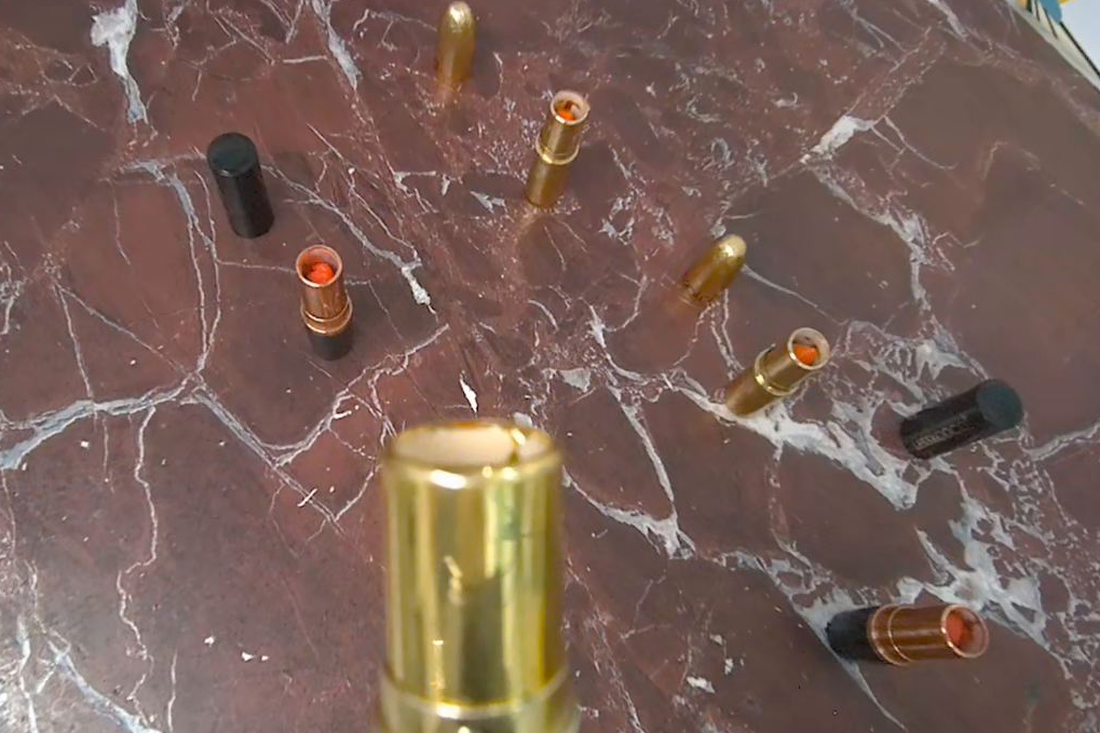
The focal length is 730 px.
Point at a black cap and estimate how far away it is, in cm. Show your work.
Location: (231, 154)
Endpoints: (224, 134), (258, 236)
Size in pixels = √((258 - 224)² + (236 - 134)²) = 108 px
Actual size ≈ 4.6 cm
Distance = focal length × actual size / size in pixels = 730 × 4.6 / 108 = 31.1 cm
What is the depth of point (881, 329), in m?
0.354
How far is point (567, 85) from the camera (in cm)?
38.4
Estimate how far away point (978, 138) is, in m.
0.401
